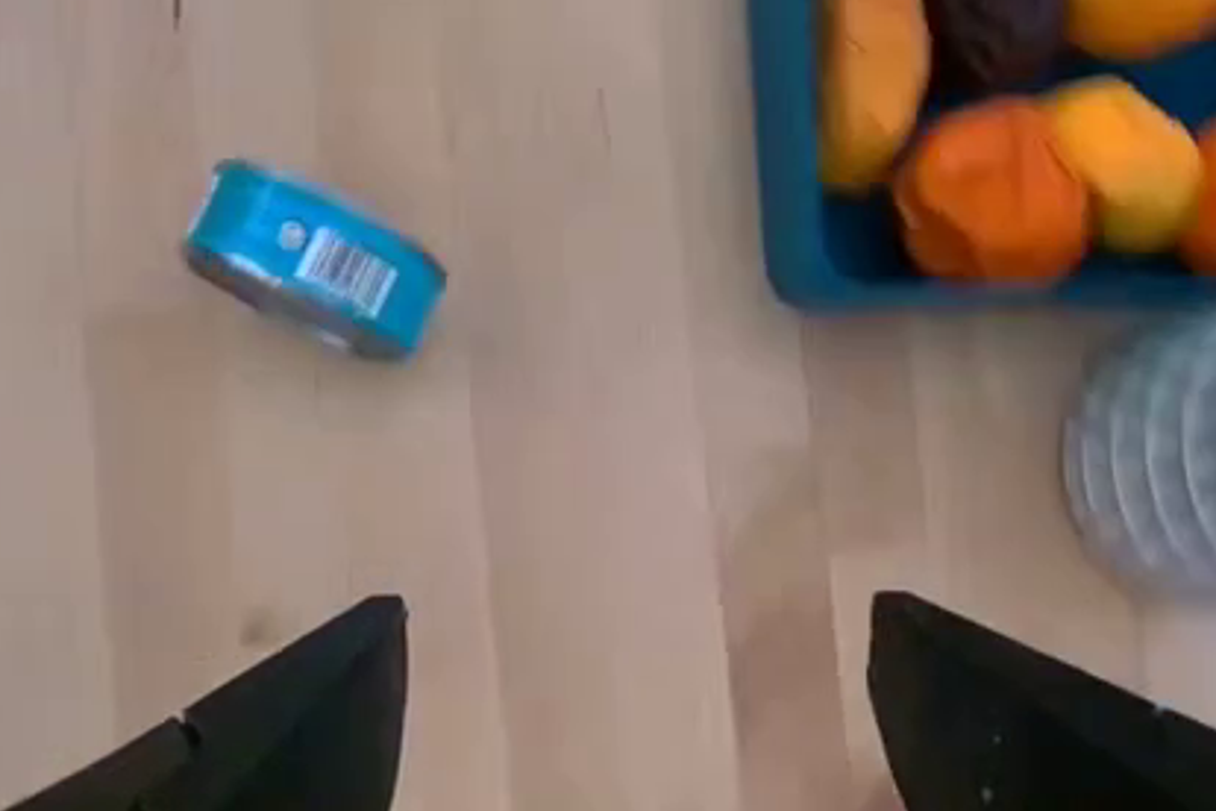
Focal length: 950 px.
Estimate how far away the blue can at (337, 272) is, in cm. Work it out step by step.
Physical span ≈ 7.9 cm
Endpoints: (203, 208), (431, 318)
Apparent span = √((431 − 203)² + (318 − 208)²) = 253 px
Distance = focal length × physical span / apparent span = 950 × 7.9 / 253 = 29.7 cm
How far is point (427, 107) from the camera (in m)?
0.382
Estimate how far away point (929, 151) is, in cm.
36.4
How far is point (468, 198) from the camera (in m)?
0.383
